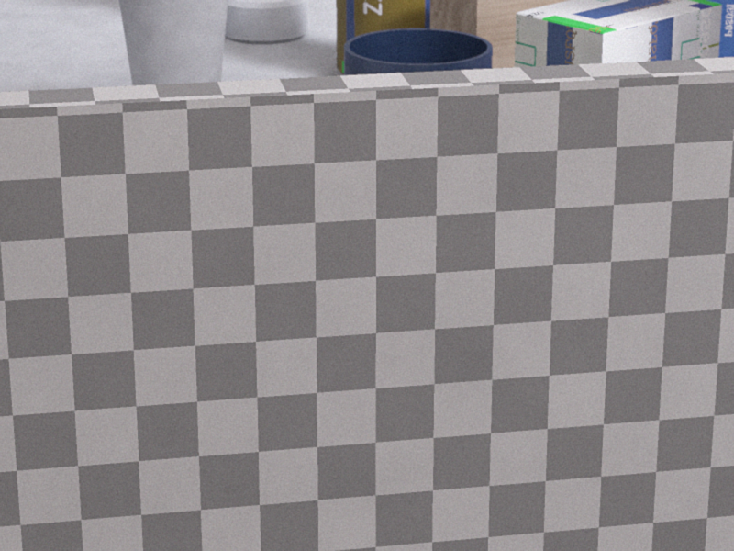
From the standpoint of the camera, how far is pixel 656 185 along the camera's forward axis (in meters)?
0.658

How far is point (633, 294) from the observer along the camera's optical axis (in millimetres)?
671

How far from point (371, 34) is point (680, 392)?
60.1 cm

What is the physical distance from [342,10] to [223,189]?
0.873 m

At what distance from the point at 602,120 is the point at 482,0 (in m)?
0.751

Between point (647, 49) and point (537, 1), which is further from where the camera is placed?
point (537, 1)

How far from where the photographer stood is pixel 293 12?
160.8 cm

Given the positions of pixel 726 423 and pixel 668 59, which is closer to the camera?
pixel 726 423

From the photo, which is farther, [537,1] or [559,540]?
[537,1]

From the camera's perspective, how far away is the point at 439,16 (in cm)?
142.7

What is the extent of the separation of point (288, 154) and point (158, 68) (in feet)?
2.393

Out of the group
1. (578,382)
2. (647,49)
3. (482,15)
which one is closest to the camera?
(578,382)

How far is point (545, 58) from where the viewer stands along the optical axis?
1033 mm

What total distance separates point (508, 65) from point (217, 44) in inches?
8.40

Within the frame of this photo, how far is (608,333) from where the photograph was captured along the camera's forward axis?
2.214ft

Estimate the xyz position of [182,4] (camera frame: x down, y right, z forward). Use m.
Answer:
(-0.182, -0.124, 1.323)

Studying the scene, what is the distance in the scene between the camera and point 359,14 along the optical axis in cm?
147.4

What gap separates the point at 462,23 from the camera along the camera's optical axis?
4.604 feet

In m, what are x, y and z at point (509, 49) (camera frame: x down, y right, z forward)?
(-0.162, 0.102, 1.411)

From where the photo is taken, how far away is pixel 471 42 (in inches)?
48.93

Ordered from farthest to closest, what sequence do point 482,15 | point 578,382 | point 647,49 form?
point 482,15 > point 647,49 > point 578,382

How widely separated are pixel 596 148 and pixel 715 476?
13.4 cm

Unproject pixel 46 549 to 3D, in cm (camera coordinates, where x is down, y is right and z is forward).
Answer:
(9.3, -10.9, 66.6)
